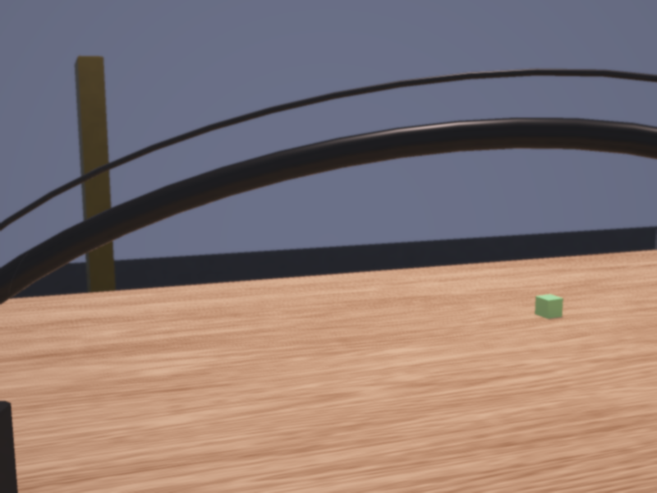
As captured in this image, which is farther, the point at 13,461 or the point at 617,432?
the point at 617,432

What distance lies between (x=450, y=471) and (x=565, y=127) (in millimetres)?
197

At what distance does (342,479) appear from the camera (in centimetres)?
39.6

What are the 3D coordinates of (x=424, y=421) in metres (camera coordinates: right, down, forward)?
(0.059, 0.107, 0.470)

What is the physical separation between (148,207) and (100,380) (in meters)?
0.271

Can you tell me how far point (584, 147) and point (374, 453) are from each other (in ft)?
0.692

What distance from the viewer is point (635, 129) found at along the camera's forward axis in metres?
0.300

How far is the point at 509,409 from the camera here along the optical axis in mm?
488

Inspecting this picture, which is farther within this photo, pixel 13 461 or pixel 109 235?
pixel 13 461

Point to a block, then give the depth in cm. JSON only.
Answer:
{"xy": [549, 306], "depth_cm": 69.7}

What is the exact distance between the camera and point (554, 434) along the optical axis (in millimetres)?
451

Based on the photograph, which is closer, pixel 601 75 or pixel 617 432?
pixel 601 75

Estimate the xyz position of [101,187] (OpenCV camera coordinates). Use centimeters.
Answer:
(-65.0, -16.8, 218.4)

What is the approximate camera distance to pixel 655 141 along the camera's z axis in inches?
11.73

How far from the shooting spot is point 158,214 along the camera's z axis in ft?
1.026

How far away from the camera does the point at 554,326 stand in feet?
2.212

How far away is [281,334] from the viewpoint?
0.653 meters

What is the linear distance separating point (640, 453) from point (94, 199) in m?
1.965
